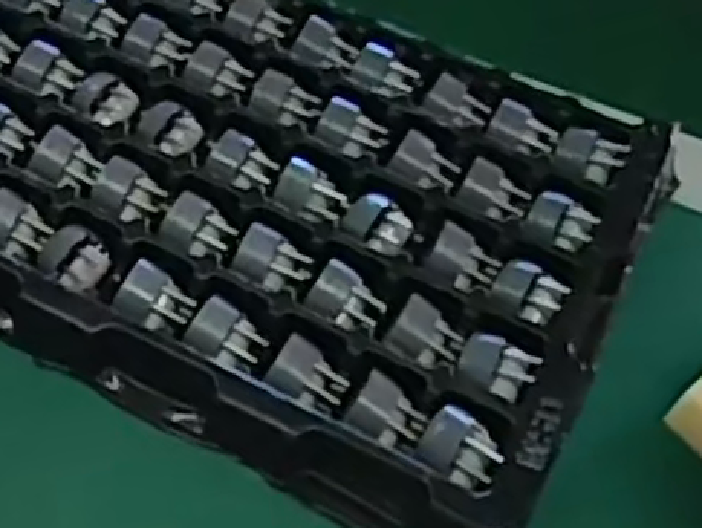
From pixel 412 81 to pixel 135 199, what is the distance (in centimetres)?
13.8

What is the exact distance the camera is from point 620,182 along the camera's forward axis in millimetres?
471

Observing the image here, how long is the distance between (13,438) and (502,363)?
19.5cm

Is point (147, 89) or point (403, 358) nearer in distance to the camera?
point (403, 358)

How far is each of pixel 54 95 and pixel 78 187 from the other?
0.049 m

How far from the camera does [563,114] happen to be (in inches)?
19.16

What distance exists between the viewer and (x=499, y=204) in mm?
467

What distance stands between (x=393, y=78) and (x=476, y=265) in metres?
0.099

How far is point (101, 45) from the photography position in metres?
0.479

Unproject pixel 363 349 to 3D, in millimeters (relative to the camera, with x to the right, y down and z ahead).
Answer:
(4, 31, 412)

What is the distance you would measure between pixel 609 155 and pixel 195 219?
18.1cm

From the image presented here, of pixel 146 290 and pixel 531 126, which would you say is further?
pixel 531 126

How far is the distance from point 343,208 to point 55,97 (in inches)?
5.26

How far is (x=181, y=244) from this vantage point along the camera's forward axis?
43.4 centimetres

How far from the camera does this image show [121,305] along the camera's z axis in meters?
0.414

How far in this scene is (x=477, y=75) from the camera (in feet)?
1.641

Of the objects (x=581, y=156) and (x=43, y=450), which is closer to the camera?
(x=43, y=450)

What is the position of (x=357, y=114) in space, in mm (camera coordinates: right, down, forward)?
(2, -66, 475)

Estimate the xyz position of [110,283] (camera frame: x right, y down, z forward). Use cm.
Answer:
(-9.3, 0.7, 41.8)

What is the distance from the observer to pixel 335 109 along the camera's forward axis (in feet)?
1.554

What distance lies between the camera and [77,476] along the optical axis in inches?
16.94
